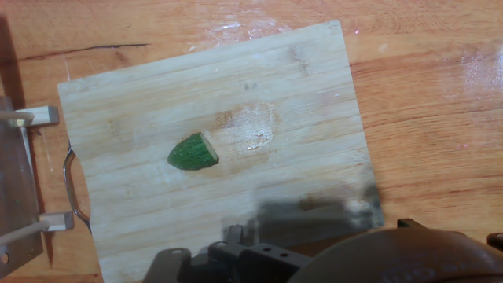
<question>Tell me the distance from the viewpoint to the wooden cutting board at x=299, y=94.</question>
<answer>~408 mm</answer>
<question>How wide is the cucumber at x=192, y=152 from the gripper's point of view?</question>
<answer>~46 mm</answer>
